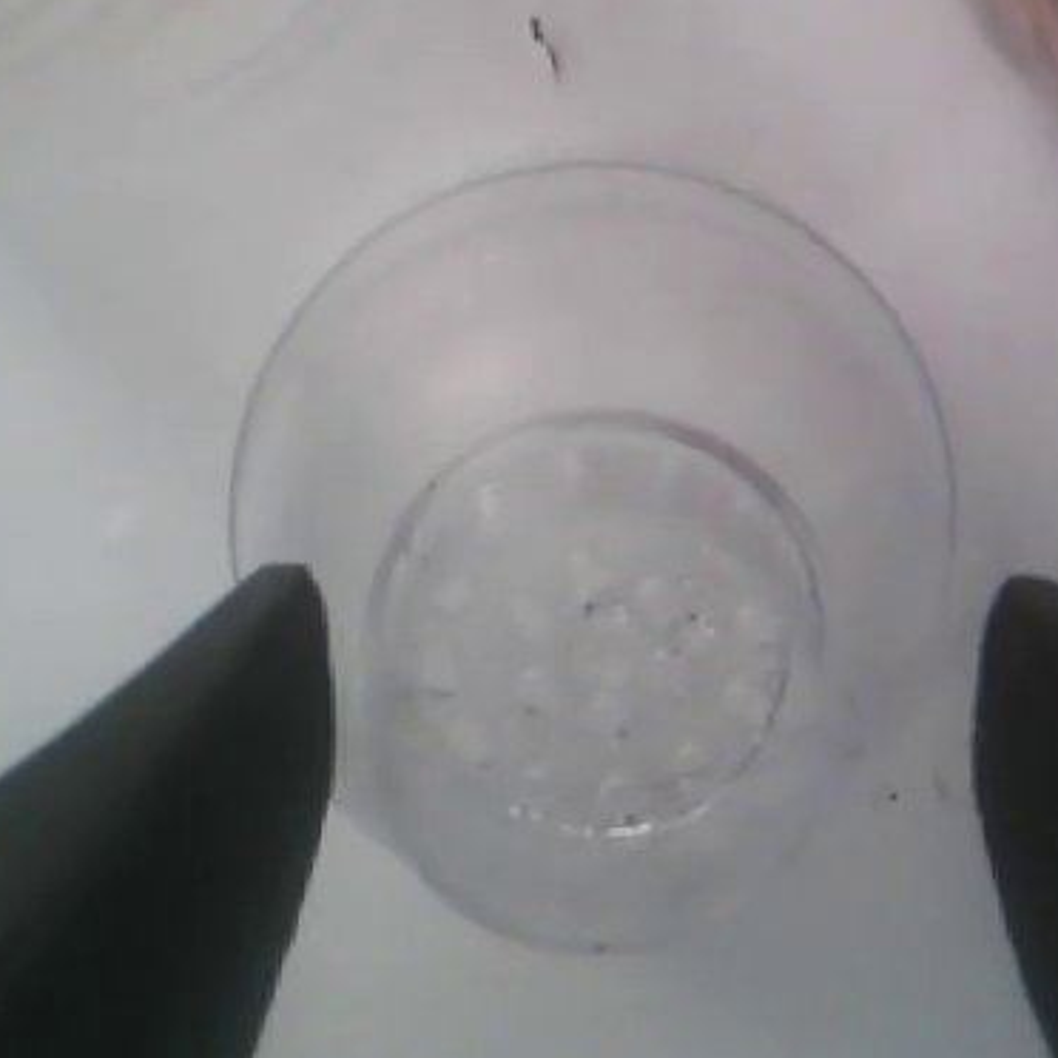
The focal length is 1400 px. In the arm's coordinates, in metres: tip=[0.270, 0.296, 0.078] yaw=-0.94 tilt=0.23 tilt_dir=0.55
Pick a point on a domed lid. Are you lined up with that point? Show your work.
Domed lid: pixel (590, 561)
Where the gripper would land: (637, 529)
Offset right in the picture ≈ -0.007 m
Offset up in the picture ≈ -0.004 m
Picture right, in the arm's axes = (cos(yaw), sin(yaw)) = (cos(-0.94), sin(-0.94)) = (0.590, -0.808)
Picture up, in the arm's axes = (-sin(yaw), cos(yaw)) = (0.808, 0.590)
Move = offset right · picture right + offset up · picture up = -0.007 · (0.590, -0.808) + (-0.004) · (0.808, 0.590) = (-0.007, 0.003) m
Target = tip + move = (0.270, 0.296) + (-0.007, 0.003) = (0.263, 0.299) m
Distance to move = √((-0.007)² + 0.003²) = 0.008 m
Lined up (within 0.02 m)? 0.008 < 0.02, so yes
